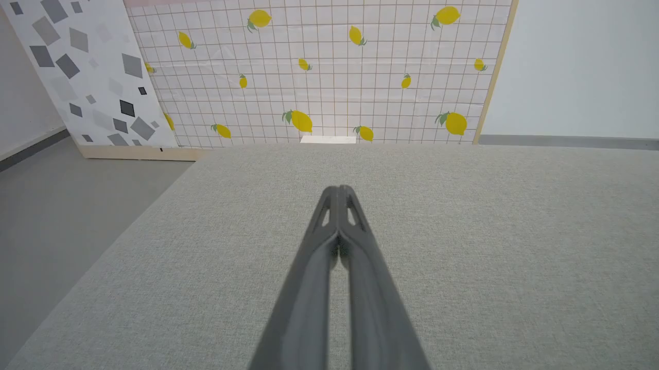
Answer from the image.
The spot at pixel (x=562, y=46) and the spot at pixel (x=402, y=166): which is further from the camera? the spot at pixel (x=562, y=46)
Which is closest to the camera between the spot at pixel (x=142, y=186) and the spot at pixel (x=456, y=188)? the spot at pixel (x=456, y=188)
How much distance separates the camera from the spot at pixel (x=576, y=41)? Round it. 89 cm
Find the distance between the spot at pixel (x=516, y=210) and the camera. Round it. 31 cm
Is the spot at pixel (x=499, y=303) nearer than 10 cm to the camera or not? no
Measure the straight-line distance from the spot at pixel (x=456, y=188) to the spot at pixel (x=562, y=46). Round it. 102 cm
